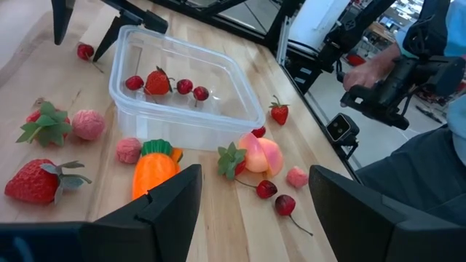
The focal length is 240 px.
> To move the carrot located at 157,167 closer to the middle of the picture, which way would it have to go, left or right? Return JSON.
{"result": "right"}
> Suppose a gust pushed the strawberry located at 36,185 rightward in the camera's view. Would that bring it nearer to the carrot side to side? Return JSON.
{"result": "yes"}
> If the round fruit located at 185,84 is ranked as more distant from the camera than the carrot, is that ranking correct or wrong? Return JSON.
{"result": "correct"}
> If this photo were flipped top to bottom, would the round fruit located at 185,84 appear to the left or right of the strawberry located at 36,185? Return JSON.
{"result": "right"}
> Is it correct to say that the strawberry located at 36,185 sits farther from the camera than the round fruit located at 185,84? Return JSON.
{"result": "no"}
